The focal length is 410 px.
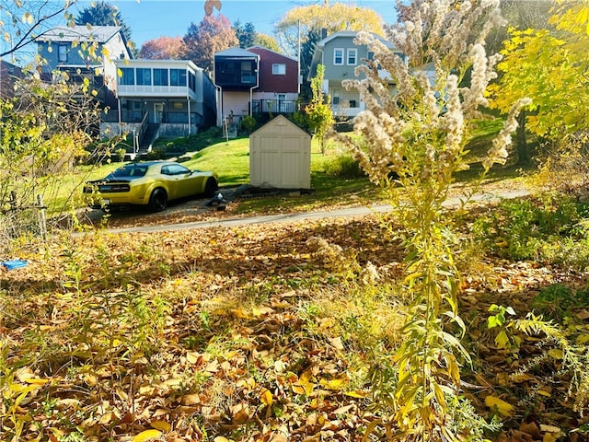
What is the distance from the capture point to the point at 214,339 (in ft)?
9.54

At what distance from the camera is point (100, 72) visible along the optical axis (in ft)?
15.4

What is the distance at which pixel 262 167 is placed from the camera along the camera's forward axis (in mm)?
14023

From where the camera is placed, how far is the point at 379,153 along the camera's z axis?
1.58 metres

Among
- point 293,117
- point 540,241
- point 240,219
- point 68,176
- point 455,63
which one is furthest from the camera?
point 293,117

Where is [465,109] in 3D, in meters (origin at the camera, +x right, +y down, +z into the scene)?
(0.70, -0.46, 1.68)

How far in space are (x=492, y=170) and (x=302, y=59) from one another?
33.7 metres

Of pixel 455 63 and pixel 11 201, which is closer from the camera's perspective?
pixel 455 63

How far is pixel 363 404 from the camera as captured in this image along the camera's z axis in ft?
7.48

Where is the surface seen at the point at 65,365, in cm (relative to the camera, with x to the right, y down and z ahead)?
(-149, 94, 265)

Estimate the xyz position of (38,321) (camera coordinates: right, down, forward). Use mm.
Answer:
(-2148, 845, 3404)

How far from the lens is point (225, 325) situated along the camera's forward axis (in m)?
3.17

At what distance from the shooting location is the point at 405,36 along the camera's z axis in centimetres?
200

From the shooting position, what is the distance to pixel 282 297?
12.1 ft

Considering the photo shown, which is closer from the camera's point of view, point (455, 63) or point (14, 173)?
point (455, 63)

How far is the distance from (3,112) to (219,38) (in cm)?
3744

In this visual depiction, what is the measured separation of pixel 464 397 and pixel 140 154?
1092 inches

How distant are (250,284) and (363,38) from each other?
8.80ft

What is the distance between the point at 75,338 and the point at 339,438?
1.61 metres

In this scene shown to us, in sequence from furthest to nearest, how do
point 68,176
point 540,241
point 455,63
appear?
1. point 68,176
2. point 540,241
3. point 455,63

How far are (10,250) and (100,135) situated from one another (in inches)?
104

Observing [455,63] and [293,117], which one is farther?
[293,117]

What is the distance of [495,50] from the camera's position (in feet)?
51.8
